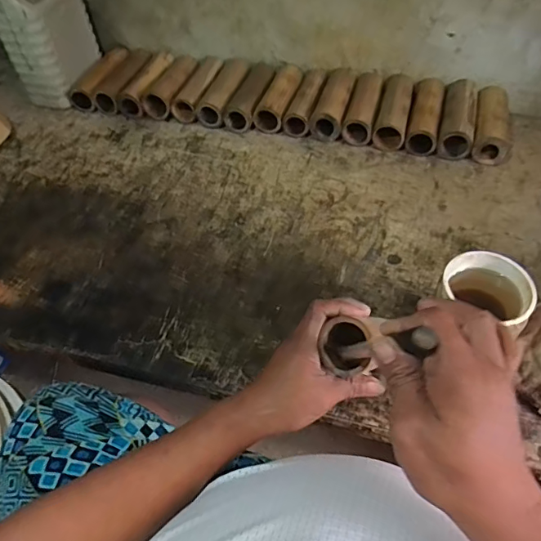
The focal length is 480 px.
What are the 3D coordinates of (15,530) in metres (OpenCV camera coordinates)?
(-0.189, 0.192, 0.352)

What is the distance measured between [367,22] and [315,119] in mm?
211

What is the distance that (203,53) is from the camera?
3.338ft

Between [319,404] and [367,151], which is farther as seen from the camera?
[367,151]

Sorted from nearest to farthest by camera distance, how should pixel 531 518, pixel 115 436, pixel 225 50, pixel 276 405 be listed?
1. pixel 531 518
2. pixel 276 405
3. pixel 115 436
4. pixel 225 50

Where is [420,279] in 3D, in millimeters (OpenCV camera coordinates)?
(209, 12, 664)

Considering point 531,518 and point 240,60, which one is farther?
point 240,60

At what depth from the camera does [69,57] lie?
98.8cm

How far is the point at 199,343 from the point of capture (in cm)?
63.0

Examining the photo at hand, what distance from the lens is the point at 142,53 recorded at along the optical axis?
3.388 feet

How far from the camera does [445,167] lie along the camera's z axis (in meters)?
0.824

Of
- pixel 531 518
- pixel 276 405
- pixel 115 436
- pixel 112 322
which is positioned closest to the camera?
pixel 531 518

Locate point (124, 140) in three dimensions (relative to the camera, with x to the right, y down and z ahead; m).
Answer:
(-0.283, -0.253, 0.924)

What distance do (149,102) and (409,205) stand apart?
1.772 ft

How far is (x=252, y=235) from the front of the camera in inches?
29.13

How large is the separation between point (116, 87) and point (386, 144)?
0.552 meters

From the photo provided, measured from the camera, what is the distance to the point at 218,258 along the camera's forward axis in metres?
0.718

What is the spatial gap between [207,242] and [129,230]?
0.137m

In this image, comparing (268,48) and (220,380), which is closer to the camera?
(220,380)

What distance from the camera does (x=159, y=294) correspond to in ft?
2.255

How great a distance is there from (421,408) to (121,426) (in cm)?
39.5

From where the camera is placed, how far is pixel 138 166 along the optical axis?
87.1cm

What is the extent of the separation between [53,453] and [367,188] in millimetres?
591
